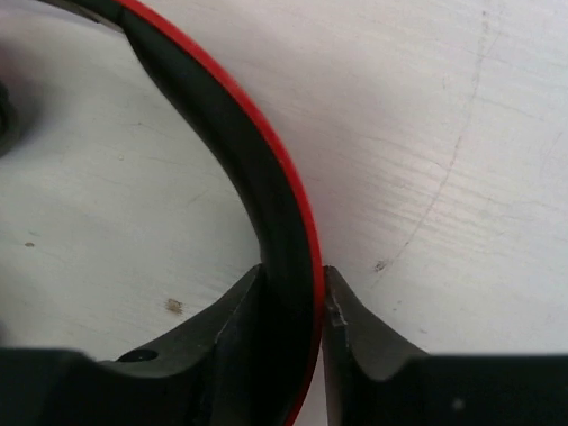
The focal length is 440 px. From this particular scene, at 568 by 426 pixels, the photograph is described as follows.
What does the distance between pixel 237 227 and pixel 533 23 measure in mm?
116

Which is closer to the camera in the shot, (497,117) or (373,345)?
(373,345)

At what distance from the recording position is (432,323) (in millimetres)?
148

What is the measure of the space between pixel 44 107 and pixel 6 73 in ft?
0.054

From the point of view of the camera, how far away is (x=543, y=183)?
0.459ft

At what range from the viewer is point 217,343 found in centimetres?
8.5

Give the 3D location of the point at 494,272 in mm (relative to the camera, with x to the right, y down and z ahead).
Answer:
(72, 20, 144)

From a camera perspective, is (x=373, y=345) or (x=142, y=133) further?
(x=142, y=133)

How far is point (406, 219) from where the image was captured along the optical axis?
0.145 meters

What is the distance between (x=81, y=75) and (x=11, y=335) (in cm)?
9.6

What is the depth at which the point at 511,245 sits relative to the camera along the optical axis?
14.3 cm

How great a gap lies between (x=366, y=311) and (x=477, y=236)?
6.0cm

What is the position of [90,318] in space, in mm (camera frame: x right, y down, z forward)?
(-69, 38, 160)

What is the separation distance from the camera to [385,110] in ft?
0.468

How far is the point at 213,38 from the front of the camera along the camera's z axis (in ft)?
0.477

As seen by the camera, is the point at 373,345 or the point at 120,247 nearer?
the point at 373,345

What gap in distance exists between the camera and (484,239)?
14.4 centimetres

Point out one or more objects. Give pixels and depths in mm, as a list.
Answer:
- red-and-black headband (285, 221): 132 mm
